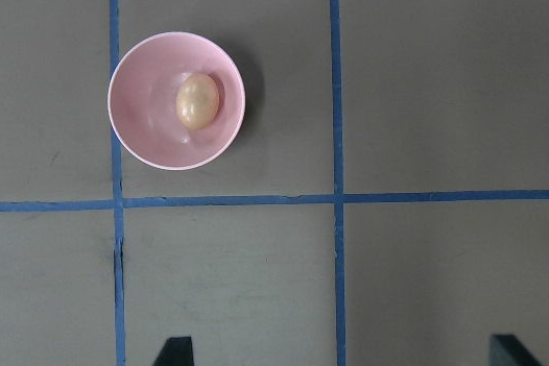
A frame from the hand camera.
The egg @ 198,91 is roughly 4.3 cm across.
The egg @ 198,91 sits 48.9 cm from the camera.
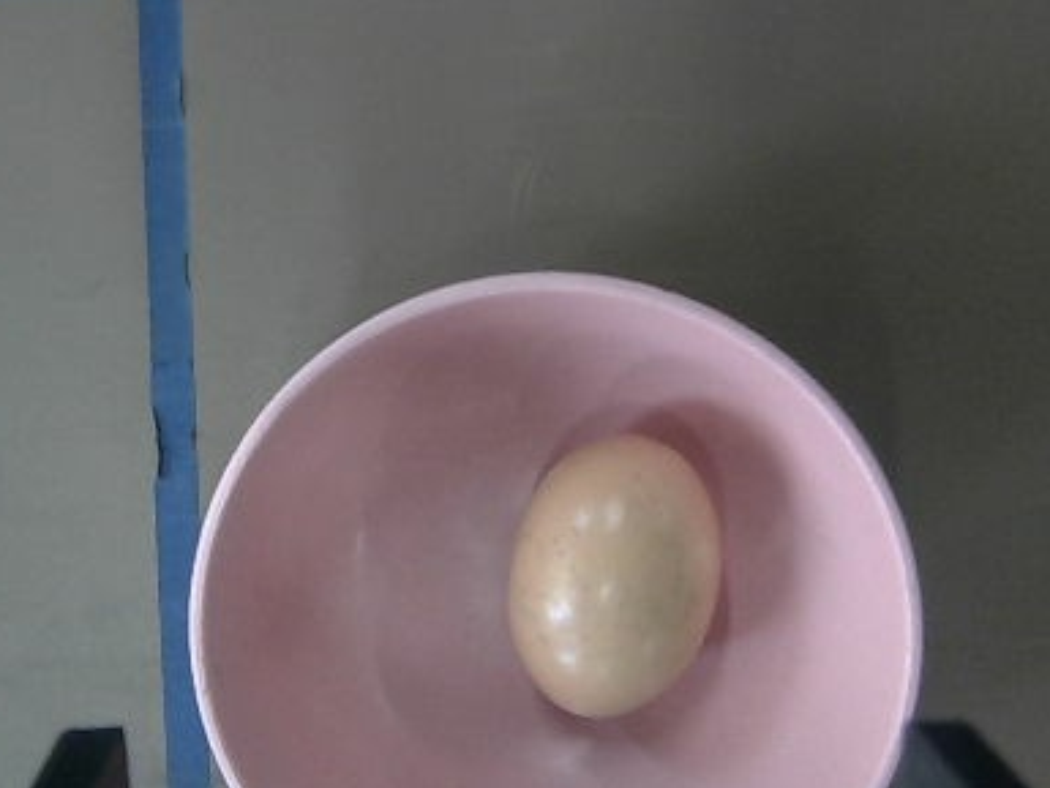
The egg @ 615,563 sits 25.2 cm from the camera.
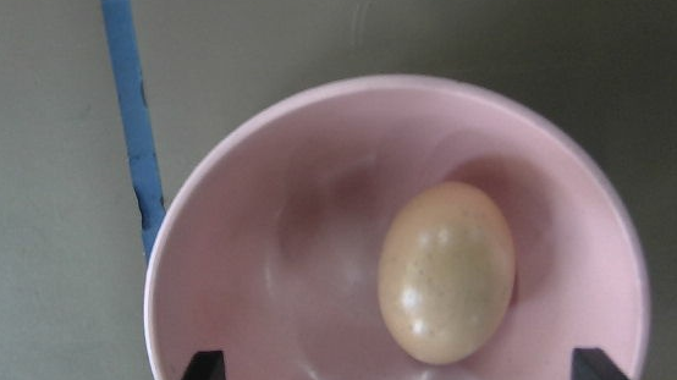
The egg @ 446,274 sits 17.0 cm from the camera.
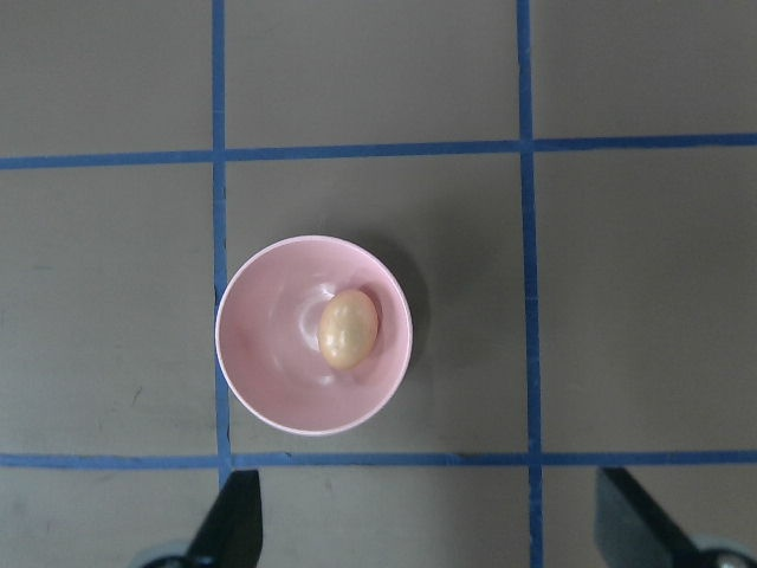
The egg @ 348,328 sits 39.1 cm from the camera.
